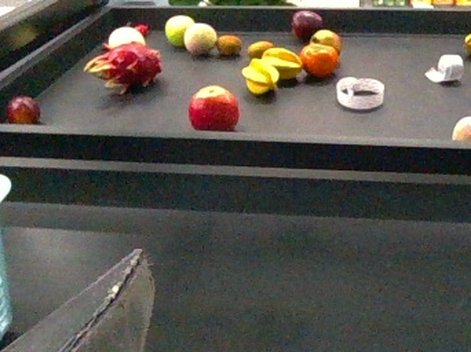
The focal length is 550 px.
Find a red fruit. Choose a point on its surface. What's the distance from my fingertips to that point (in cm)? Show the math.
Where the fingertips would meet: at (361, 262), depth ≈ 10.0 cm
Red fruit: at (127, 65), depth ≈ 118.7 cm
Ahead = object depth - fingertip depth = 118.7 - 10.0 = 108.7 cm
Right of the fingertips ≈ -42.1 cm
Down from the fingertips ≈ -18.5 cm
Total distance = sqrt(ahead^2 + right^2 + down^2) = sqrt(108.7^2 + (-42.1)^2 + (-18.5)^2) = 118.0 cm
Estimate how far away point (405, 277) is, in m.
0.715
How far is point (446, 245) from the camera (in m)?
0.763
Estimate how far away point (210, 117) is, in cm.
101.4
